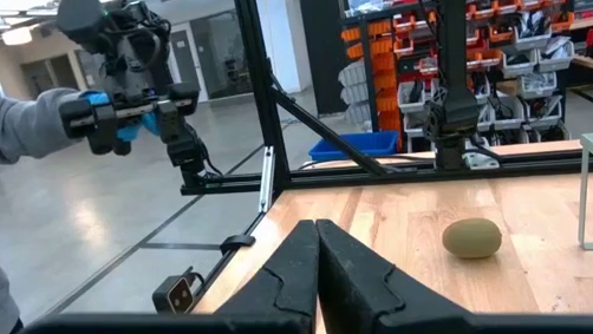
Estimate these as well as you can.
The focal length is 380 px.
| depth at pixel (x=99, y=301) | 2.1 metres |
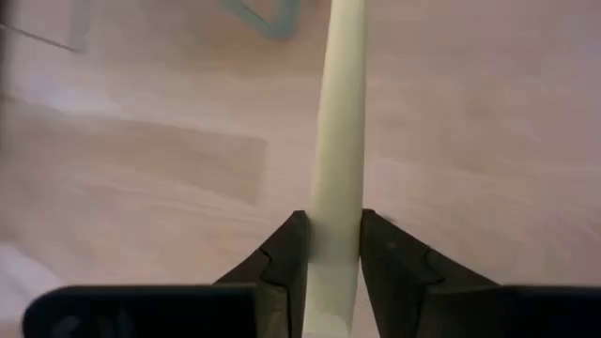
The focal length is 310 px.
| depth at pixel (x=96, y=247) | 0.3 metres |
